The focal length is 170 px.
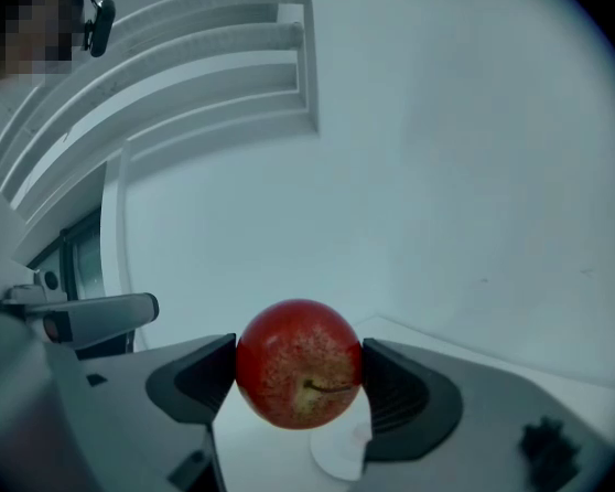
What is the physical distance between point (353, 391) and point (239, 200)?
2.105 ft

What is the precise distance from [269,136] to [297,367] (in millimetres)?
814

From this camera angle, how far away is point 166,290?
19.17 inches

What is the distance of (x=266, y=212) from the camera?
60.1cm

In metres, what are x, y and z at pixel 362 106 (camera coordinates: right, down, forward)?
(0.156, -0.393, 0.383)

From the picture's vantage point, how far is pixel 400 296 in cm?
47.0

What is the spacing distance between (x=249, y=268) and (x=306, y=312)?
1.730 ft

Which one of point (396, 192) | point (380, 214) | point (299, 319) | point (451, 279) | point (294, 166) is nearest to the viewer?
point (299, 319)

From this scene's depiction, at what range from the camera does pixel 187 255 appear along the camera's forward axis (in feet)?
1.714

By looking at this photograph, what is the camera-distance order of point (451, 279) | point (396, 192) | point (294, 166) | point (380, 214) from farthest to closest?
point (294, 166) > point (380, 214) > point (396, 192) > point (451, 279)

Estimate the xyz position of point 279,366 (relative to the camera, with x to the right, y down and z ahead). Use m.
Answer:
(-0.012, 0.053, 0.062)

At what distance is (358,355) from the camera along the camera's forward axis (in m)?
0.074

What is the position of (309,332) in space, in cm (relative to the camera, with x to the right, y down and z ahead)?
(0.1, 3.8, 6.8)

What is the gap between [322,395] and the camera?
6.1 centimetres

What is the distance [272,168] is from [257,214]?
20.8 centimetres

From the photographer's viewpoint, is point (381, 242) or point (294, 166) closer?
point (381, 242)

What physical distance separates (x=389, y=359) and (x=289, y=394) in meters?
0.047

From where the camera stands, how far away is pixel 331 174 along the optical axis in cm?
67.1

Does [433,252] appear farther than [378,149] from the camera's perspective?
No

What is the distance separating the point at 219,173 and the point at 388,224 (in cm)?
63.8

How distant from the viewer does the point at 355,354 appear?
0.239ft

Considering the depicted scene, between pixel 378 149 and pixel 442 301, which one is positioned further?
pixel 378 149

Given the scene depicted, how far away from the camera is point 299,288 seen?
1.919 feet
